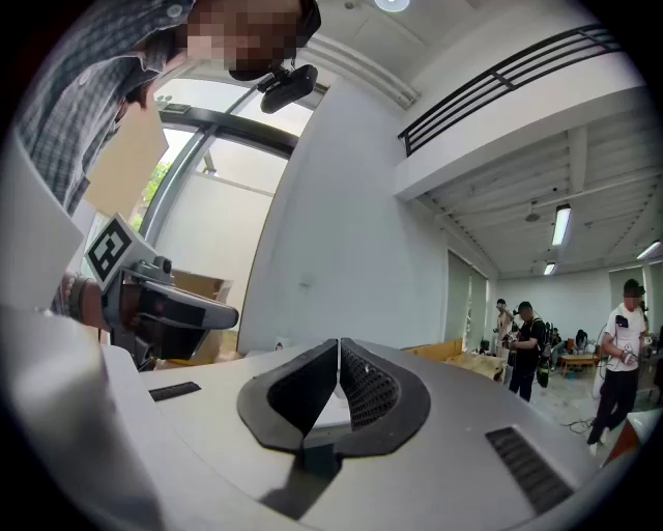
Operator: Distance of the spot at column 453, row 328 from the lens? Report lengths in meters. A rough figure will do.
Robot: 2.55 meters
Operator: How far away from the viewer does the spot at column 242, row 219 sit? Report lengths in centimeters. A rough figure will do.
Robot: 120 centimeters
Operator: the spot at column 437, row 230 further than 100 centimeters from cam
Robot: yes
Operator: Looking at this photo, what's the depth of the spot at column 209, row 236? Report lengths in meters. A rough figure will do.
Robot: 1.07 meters
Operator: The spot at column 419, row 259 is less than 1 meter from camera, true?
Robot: no
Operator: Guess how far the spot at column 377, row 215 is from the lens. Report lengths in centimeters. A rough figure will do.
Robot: 151 centimeters
